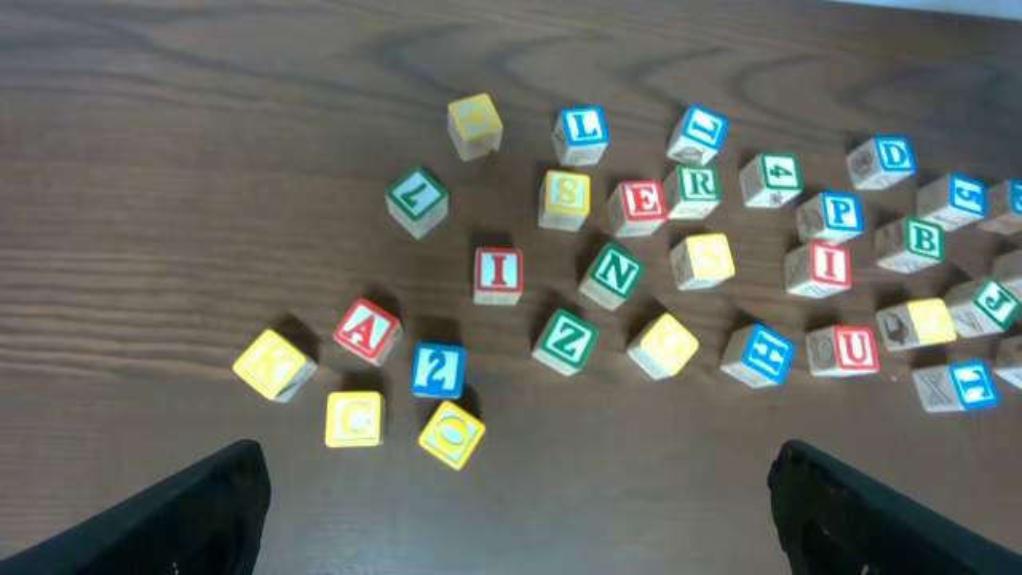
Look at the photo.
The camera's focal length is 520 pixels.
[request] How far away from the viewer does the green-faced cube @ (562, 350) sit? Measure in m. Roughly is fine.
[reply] 0.32
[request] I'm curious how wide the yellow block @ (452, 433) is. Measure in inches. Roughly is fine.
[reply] 1
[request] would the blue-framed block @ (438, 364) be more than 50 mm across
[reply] No
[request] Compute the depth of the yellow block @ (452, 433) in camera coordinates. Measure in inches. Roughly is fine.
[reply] 12
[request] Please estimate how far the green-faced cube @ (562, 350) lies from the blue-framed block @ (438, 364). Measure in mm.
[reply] 77
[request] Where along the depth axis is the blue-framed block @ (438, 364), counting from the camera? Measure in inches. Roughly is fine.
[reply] 12
